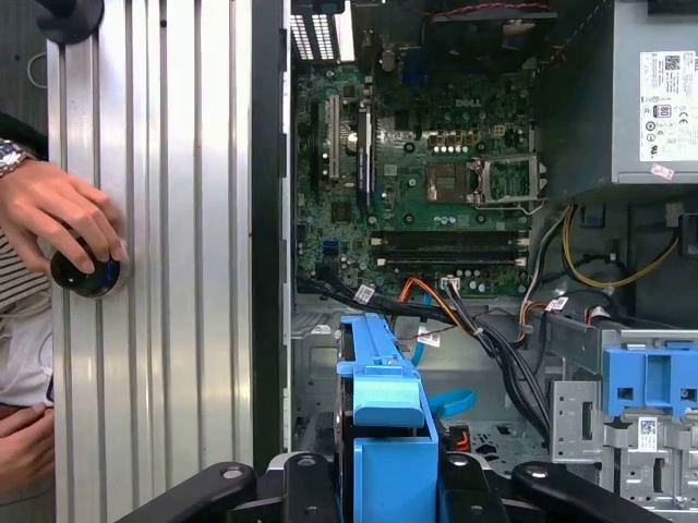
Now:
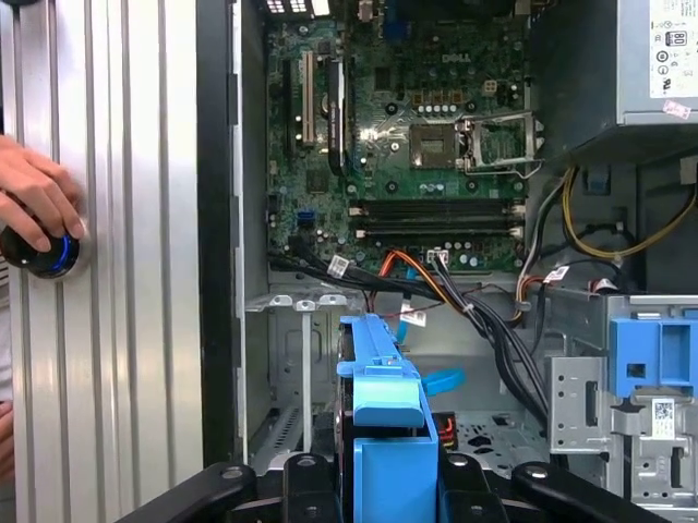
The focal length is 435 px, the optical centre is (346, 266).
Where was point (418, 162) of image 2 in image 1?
[433, 197]
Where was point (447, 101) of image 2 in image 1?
[460, 142]
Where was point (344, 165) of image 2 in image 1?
[368, 198]
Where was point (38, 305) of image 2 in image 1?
[79, 321]
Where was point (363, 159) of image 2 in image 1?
[384, 193]
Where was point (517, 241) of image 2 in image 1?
[521, 270]
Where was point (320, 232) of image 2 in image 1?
[343, 259]
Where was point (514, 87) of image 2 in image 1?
[520, 131]
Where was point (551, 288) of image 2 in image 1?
[552, 316]
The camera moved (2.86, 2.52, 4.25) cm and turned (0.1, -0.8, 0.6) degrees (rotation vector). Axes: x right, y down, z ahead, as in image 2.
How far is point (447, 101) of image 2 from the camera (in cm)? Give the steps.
Match in image 1: (460, 142)
Lens distortion: small
With the camera's turn undone = (460, 142) rotated by (-0.1, 0.8, -0.6) degrees = (465, 141)
Shift in y = 141 − 101 = 40 px
Pixels from centre = 141 − 266 = -125 px
Depth = (focal length × move down − pixels from centre × move ahead) / shift = (435 × 2.52 − (-125) × 4.25) / 40 = (1096.2 − (-531.25)) / 40 = 1627.45 / 40 = 40.7 cm
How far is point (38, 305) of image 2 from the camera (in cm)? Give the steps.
Match in image 1: (79, 321)
Lens distortion: small
With the camera's turn undone = (79, 321) rotated by (-0.1, 0.8, -0.6) degrees = (88, 324)
Shift in x = 88 − 38 = 50 px
Pixels from centre = 88 − 346 = -258 px
Depth = (focal length × move right − pixels from centre × move ahead) / shift = (435 × 2.86 − (-258) × 4.25) / 50 = (1244.1 − (-1096.5)) / 50 = 2340.6 / 50 = 46.8 cm
